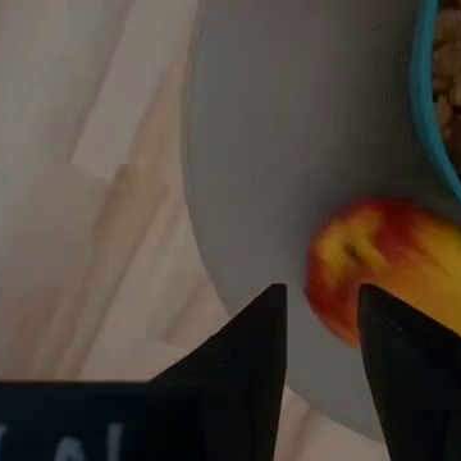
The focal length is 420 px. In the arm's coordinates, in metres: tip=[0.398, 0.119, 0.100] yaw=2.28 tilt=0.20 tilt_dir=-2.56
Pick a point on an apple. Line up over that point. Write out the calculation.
Apple: at (387, 247)
Spot straight below the gripper: (314, 259)
Offset right in the picture ~ 0.026 m
Offset up in the picture ~ 0.007 m
Picture right, in the arm's axes = (cos(yaw), sin(yaw)) = (cos(2.28), sin(2.28)) = (-0.651, 0.759)
Picture up, in the arm's axes = (-sin(yaw), cos(yaw)) = (-0.759, -0.651)
Move = offset right * picture right + offset up * picture up = 0.026 * (-0.651, 0.759) + 0.007 * (-0.759, -0.651) = (-0.022, 0.015) m
New position = tip + move = (0.398, 0.119) + (-0.022, 0.015) = (0.376, 0.134) m
Distance to move = sqrt((-0.022)**2 + 0.015**2) = 0.027 m
Already lined up (within 0.02 m)? 0.027 >= 0.02, so no
